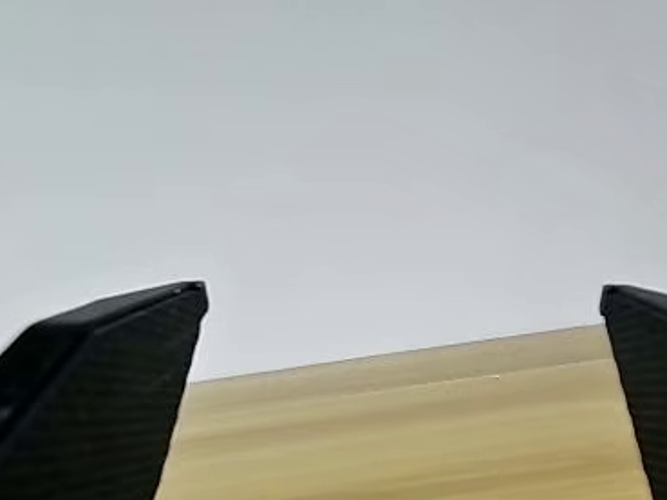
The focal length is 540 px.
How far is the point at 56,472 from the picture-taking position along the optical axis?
0.205 ft

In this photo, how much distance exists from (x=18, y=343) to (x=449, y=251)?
0.535m

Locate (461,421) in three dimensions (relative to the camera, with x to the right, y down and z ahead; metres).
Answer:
(0.108, 0.144, 0.453)

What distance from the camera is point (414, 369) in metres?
0.568

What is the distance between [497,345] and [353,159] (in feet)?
0.839

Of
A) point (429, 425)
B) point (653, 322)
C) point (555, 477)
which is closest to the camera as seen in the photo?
point (653, 322)

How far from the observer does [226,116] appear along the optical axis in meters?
0.553

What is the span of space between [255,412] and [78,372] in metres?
0.500

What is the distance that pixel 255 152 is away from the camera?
1.842 feet

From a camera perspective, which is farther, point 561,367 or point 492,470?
point 561,367

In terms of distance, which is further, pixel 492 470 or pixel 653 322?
pixel 492 470

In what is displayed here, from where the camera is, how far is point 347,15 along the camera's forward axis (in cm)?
53.0

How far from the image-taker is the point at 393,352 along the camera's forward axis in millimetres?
605

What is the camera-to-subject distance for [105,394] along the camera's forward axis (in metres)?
0.072

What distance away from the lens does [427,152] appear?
1.834 feet

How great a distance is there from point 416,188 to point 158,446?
1.638ft

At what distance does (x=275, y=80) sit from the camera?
0.544 metres

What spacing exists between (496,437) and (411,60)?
1.188 feet

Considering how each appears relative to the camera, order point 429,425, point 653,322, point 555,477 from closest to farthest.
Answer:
point 653,322, point 555,477, point 429,425

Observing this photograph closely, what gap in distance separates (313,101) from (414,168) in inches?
4.86

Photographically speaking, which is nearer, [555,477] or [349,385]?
[555,477]

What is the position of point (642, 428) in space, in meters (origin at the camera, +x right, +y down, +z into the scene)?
(0.050, 0.029, 0.084)

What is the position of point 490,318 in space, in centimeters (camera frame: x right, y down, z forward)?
(17.5, 7.6, 59.4)
